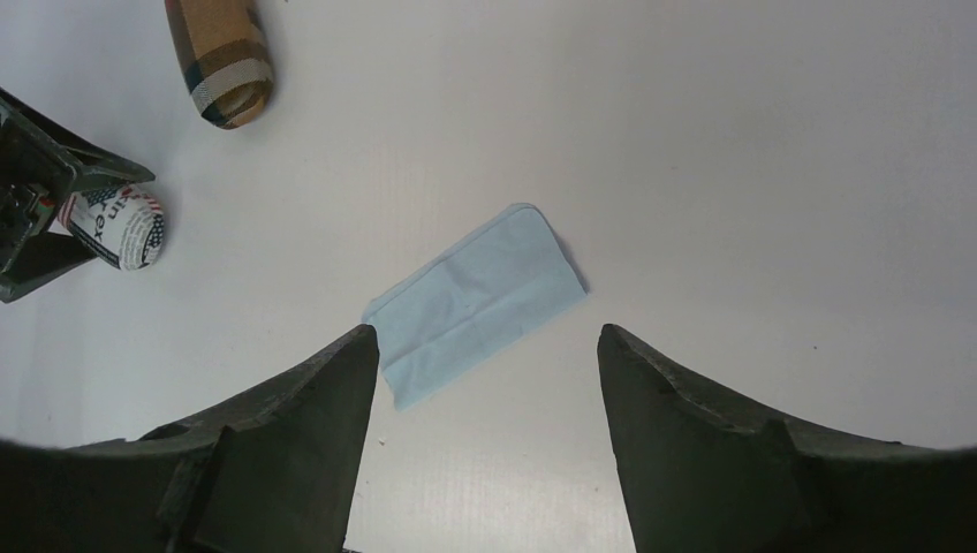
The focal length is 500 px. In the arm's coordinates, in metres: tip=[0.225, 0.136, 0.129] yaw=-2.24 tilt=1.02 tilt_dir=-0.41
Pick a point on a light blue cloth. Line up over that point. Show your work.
Light blue cloth: pixel (500, 282)
Going straight down, the gripper lands at: (578, 325)
Gap right in the image: about -0.044 m
Gap up in the image: about 0.024 m
Image right, in the arm's axes = (cos(yaw), sin(yaw)) = (cos(-2.24), sin(-2.24)) = (-0.620, -0.784)
Image up, in the arm's axes = (-sin(yaw), cos(yaw)) = (0.784, -0.620)
Move = gap right * image right + gap up * image up = -0.044 * (-0.620, -0.784) + 0.024 * (0.784, -0.620) = (0.046, 0.020) m
Target = tip + move = (0.225, 0.136) + (0.046, 0.020) = (0.271, 0.156) m
Length of the move = sqrt(0.046^2 + 0.020^2) = 0.050 m
Already lined up (within 0.02 m)? 0.050 >= 0.02, so no
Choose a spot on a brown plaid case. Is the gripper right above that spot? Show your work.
Brown plaid case: pixel (214, 25)
Going straight down, the gripper lands at: (578, 325)
Gap right in the image: about -0.249 m
Gap up in the image: about 0.210 m
Image right, in the arm's axes = (cos(yaw), sin(yaw)) = (cos(-2.24), sin(-2.24)) = (-0.620, -0.784)
Image up, in the arm's axes = (-sin(yaw), cos(yaw)) = (0.784, -0.620)
Move = gap right * image right + gap up * image up = -0.249 * (-0.620, -0.784) + 0.210 * (0.784, -0.620) = (0.319, 0.065) m
Target = tip + move = (0.225, 0.136) + (0.319, 0.065) = (0.544, 0.201) m
Length of the move = sqrt(0.319^2 + 0.065^2) = 0.326 m
Lined up (within 0.02 m)? 0.326 >= 0.02, so no
